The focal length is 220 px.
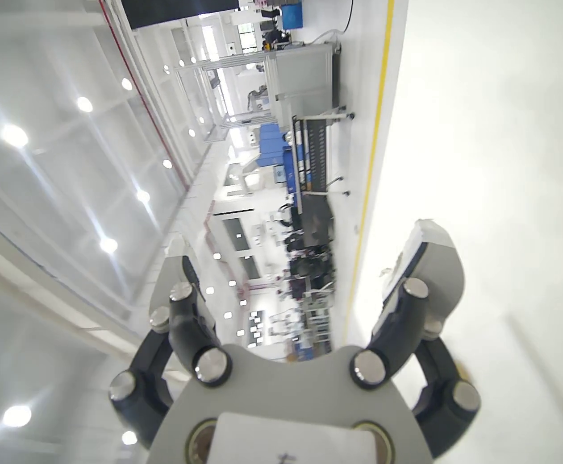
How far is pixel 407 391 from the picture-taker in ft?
1.713

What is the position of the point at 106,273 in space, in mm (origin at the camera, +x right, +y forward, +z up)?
(-3117, 3733, -738)

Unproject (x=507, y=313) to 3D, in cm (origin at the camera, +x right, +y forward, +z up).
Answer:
(26.3, 23.3, -9.6)

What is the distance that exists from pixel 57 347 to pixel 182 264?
5.307m

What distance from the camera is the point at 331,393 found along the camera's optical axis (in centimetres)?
6.5

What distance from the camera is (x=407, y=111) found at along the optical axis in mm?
364

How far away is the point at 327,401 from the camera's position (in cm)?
6.4

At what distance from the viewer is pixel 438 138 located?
0.300m

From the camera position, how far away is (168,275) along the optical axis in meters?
0.109

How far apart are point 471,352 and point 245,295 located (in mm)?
7977

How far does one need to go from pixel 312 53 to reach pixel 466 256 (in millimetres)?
2804

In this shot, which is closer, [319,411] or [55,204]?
[319,411]

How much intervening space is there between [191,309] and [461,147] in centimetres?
35.2

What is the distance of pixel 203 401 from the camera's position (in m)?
0.065

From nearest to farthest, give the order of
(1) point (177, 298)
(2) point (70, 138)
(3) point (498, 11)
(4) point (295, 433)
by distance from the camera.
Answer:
(4) point (295, 433) → (1) point (177, 298) → (3) point (498, 11) → (2) point (70, 138)

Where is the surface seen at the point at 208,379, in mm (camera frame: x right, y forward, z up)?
(-22, 67, -46)

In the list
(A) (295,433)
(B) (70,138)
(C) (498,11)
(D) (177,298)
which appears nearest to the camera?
(A) (295,433)

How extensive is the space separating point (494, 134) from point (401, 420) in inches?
11.77

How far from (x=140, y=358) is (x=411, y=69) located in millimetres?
486

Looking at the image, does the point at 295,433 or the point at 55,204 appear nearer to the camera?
the point at 295,433

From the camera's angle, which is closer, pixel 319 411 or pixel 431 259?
pixel 319 411

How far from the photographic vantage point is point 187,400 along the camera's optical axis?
0.214ft

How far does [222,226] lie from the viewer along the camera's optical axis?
6.686 meters
